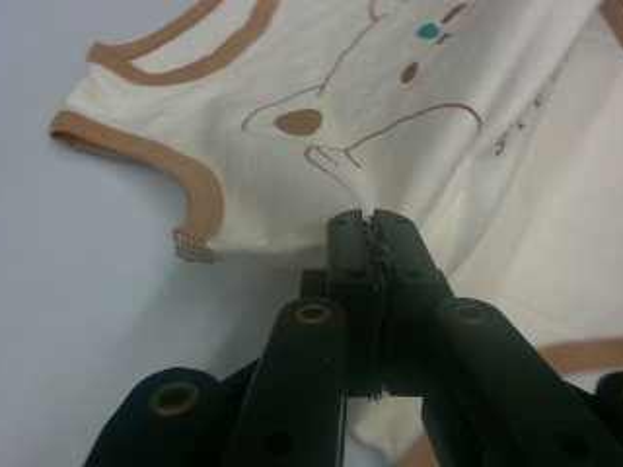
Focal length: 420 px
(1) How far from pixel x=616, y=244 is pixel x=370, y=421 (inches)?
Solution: Estimated: 5.1in.
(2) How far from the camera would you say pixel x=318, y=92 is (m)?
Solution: Somewhere near 0.212m.
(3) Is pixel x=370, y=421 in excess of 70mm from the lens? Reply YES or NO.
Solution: YES.
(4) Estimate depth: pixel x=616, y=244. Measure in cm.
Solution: Its depth is about 17.5cm.
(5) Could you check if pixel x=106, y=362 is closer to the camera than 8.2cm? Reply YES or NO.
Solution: NO.
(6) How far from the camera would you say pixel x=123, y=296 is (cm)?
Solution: Approximately 17.9cm.
